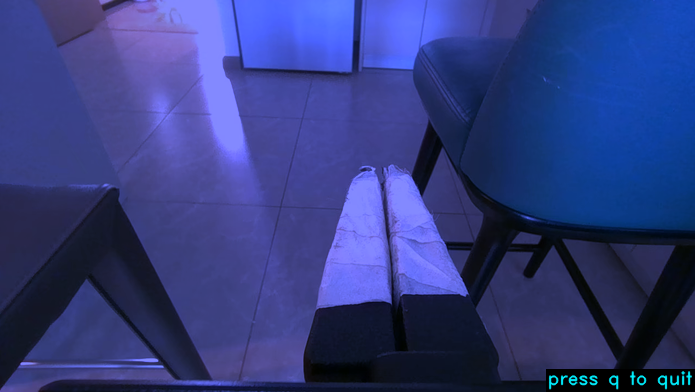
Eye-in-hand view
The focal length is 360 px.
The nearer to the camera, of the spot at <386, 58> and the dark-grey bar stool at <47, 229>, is the dark-grey bar stool at <47, 229>.
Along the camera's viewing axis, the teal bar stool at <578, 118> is 25.6 cm out.
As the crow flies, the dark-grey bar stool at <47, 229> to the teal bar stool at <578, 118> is 40.9 cm.
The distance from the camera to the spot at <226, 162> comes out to 132.2 cm.
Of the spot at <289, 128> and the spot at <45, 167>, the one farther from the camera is the spot at <289, 128>.
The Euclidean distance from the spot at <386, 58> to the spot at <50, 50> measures 158.5 cm.
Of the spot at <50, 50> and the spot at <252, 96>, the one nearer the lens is the spot at <50, 50>.
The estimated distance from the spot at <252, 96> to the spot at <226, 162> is 57.9 cm.
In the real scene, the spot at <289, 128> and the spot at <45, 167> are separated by 86.9 cm, point to point.
